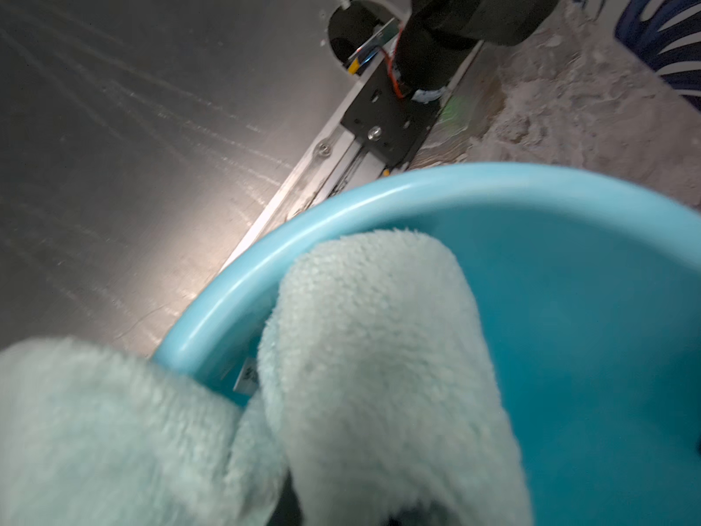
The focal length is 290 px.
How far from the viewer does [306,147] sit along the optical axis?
0.276m

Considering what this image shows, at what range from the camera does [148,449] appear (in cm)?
6.0

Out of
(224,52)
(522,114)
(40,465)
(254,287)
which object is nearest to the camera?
(40,465)

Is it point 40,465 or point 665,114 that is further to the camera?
point 665,114

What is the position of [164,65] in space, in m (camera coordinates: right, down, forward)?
(-0.167, -0.165, 0.251)

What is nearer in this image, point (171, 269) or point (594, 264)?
point (594, 264)

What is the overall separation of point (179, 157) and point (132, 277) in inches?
3.96

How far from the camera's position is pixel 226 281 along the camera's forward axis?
3.30 inches

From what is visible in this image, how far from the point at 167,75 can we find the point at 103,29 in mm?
63

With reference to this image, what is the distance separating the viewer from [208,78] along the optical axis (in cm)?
26.0

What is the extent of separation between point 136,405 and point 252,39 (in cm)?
31.7

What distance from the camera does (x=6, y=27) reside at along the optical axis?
0.220 meters

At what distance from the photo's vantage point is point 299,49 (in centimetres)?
28.6

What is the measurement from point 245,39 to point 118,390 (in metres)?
0.314

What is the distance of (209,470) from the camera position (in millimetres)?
63

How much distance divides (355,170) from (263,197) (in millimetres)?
93

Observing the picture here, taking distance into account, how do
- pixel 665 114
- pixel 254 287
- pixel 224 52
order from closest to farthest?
pixel 254 287 → pixel 224 52 → pixel 665 114

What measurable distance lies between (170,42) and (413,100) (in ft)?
0.779

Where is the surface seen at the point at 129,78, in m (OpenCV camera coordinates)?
(-0.192, -0.149, 0.242)

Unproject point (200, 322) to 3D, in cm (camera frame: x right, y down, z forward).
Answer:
(-4.2, 1.5, 7.9)

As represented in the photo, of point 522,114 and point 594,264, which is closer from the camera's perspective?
point 594,264

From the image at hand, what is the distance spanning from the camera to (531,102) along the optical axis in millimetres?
373

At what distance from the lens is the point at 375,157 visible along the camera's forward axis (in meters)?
0.298
